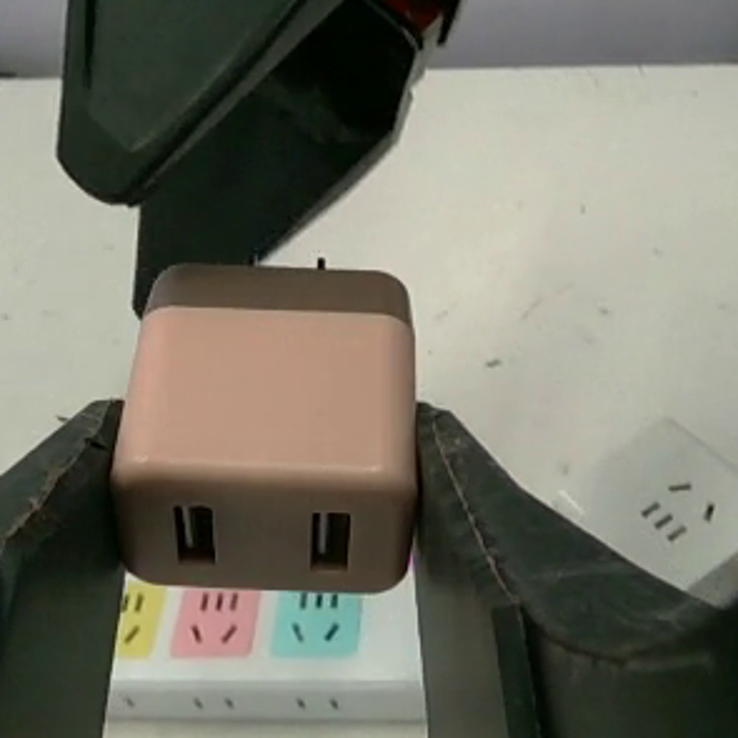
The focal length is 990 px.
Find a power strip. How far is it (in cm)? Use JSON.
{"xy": [203, 654], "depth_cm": 38.2}
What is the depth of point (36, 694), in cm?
9.3
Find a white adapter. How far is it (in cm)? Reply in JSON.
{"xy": [664, 499], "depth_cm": 35.0}
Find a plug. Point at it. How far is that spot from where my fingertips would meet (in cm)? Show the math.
Where the fingertips would meet: at (273, 430), depth ≈ 14.9 cm
Plug: at (263, 466), depth ≈ 12.5 cm
Ahead = object depth - fingertip depth = 12.5 - 14.9 = -2.4 cm
Right of the fingertips ≈ 0.0 cm
Down from the fingertips ≈ 0.2 cm
Distance = √(ahead² + right² + down²) = √((-2.4)² + 0.0² + 0.2²) = 2.4 cm
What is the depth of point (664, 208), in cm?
54.6
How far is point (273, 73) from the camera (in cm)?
24.2
